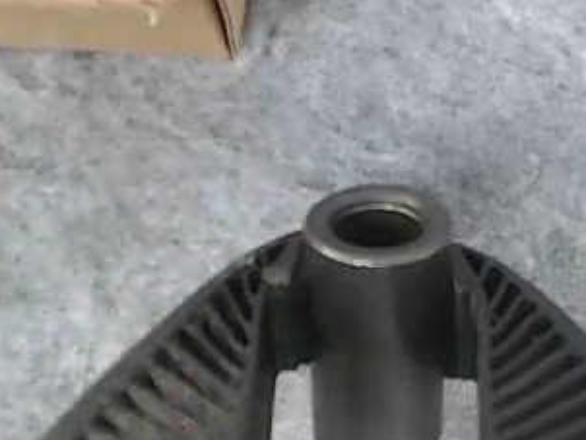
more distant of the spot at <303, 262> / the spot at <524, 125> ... The spot at <524, 125>.
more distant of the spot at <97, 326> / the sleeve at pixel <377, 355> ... The spot at <97, 326>.
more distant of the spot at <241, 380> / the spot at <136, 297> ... The spot at <136, 297>.
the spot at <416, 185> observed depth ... 15.4 cm.
